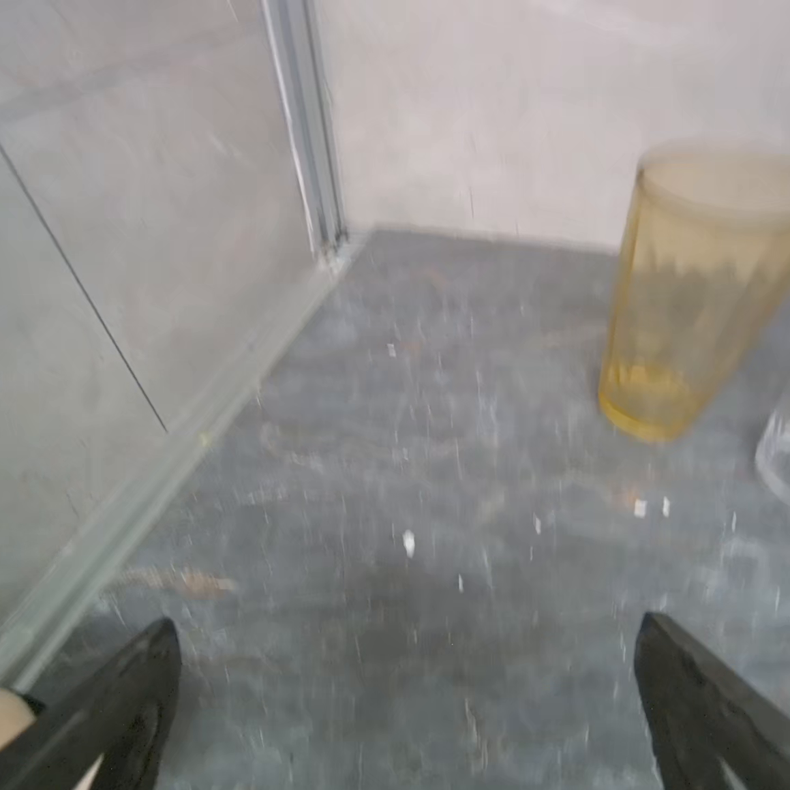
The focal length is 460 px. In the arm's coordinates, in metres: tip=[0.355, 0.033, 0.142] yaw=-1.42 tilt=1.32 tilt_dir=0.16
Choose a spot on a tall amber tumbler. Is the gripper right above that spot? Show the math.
Tall amber tumbler: pixel (689, 311)
Going straight down, the gripper lands at: (420, 788)
Gap right in the image ≈ 0.135 m
Gap up in the image ≈ 0.152 m
Image right, in the arm's axes = (cos(yaw), sin(yaw)) = (cos(-1.42), sin(-1.42)) = (0.150, -0.989)
Image up, in the arm's axes = (-sin(yaw), cos(yaw)) = (0.989, 0.150)
Move = gap right × image right + gap up × image up = 0.135 × (0.150, -0.989) + 0.152 × (0.989, 0.150) = (0.171, -0.111) m
New position = tip + move = (0.355, 0.033) + (0.171, -0.111) = (0.526, -0.078) m
Length of the move = √(0.171² + (-0.111)²) = 0.204 m
Lined up (within 0.02 m)? 0.204 ≥ 0.02, so no
